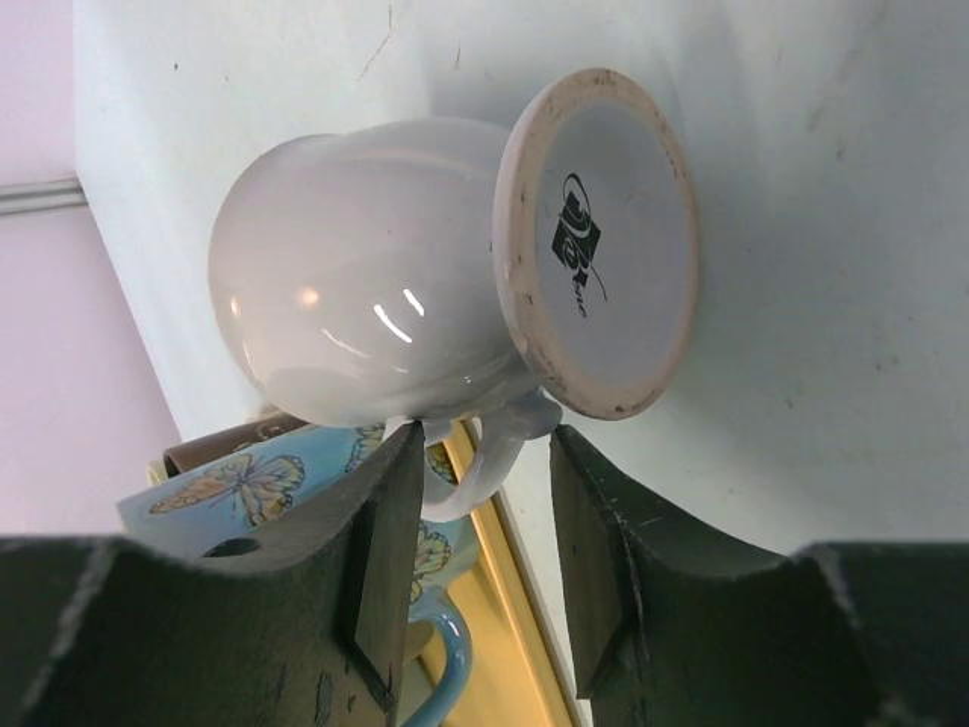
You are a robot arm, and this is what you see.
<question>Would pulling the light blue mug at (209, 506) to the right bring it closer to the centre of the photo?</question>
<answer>Yes.</answer>
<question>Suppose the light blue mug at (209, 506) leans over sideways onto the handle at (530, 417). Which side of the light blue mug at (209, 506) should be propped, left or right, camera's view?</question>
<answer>Right.</answer>
